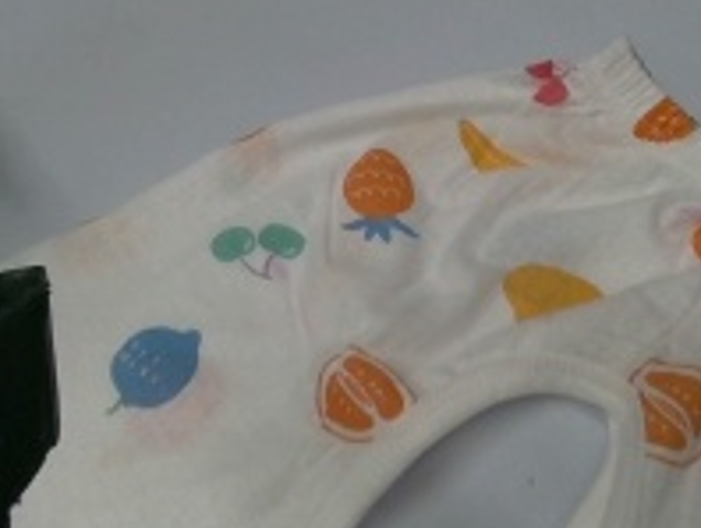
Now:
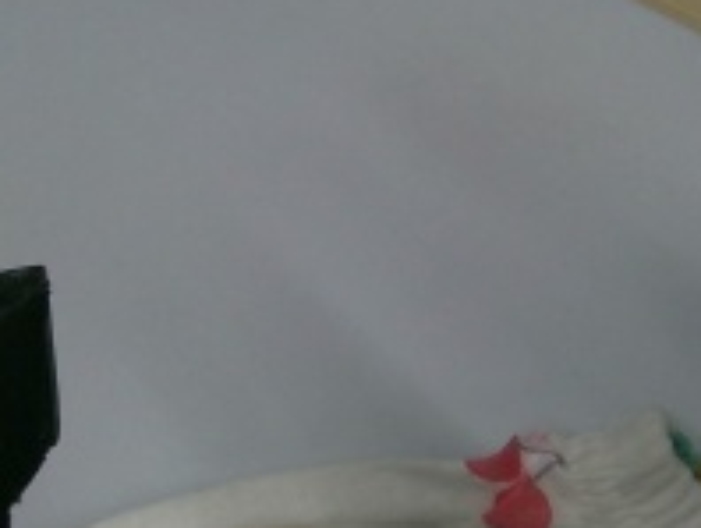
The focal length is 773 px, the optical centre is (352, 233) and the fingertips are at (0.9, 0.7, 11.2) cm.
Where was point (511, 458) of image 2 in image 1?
[548, 69]
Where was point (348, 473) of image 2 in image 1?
[458, 83]
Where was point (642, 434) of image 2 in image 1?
[615, 46]
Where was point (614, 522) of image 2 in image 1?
[600, 95]
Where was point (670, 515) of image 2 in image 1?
[630, 84]
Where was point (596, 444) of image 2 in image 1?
[592, 56]
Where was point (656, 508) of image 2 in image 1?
[622, 82]
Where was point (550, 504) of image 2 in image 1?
[567, 89]
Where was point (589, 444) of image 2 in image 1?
[589, 58]
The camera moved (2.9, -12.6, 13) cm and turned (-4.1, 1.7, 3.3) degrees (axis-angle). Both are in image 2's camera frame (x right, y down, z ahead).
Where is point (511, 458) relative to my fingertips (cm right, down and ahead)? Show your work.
Match in image 1: (548, 69)
Lens distortion: small
With the camera's turn undone = (548, 69) rotated by (4.1, -1.7, -3.3) degrees = (516, 1)
Parallax in y = 1 − 458 = -457 px
Pixels from centre = 1 − 233 = -232 px
Depth = (focal length × move down − pixels from centre × move ahead) / parallax = (773 × (-12.6) − (-232) × 13) / (-457) = (-9739.8 − (-3016)) / (-457) = -6723.8 / (-457) = 14.7 cm
Right of the camera = (x − centre x) × depth / focal length = (511 − 352) × 14.7 / 773 = 3.0 cm
Down from the camera = (y − centre y) × depth / focal length = (458 − 233) × 14.7 / 773 = 4.3 cm
Offset = (right, down, depth) − fingertips = (3.0, 4.3, 14.7) − (0.9, 0.7, 11.2) = (2.1, 3.6, 3.5) cm
Is that point where the fingertips would close? no
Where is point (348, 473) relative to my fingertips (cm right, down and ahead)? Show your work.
Match in image 1: (458, 83)
Lens distortion: small
With the camera's turn undone = (458, 83) rotated by (4.1, -1.7, -3.3) degrees = (426, 20)
Parallax in y = 20 − 473 = -453 px
Pixels from centre = 20 − 233 = -213 px
Depth = (focal length × move down − pixels from centre × move ahead) / parallax = (773 × (-12.6) − (-213) × 13) / (-453) = (-9739.8 − (-2769)) / (-453) = -6970.8 / (-453) = 15.4 cm
Right of the camera = (x − centre x) × depth / focal length = (348 − 352) × 15.4 / 773 = -0.1 cm
Down from the camera = (y − centre y) × depth / focal length = (473 − 233) × 15.4 / 773 = 4.8 cm
Offset = (right, down, depth) − fingertips = (-0.1, 4.8, 15.4) − (0.9, 0.7, 11.2) = (-1.0, 4.1, 4.2) cm
Is that point where the fingertips would close? no
